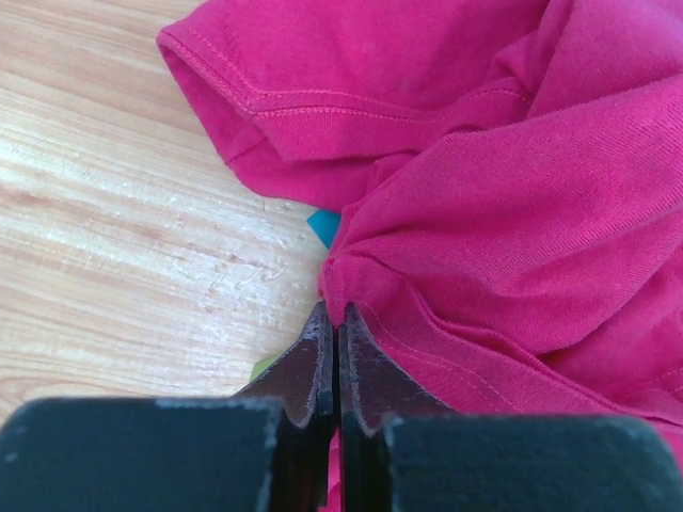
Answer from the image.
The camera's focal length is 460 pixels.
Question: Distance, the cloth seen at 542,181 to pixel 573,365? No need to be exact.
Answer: about 8 cm

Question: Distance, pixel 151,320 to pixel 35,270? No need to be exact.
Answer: about 5 cm

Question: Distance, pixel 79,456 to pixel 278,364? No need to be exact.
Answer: about 6 cm

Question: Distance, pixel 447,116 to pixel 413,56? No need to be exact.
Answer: about 3 cm

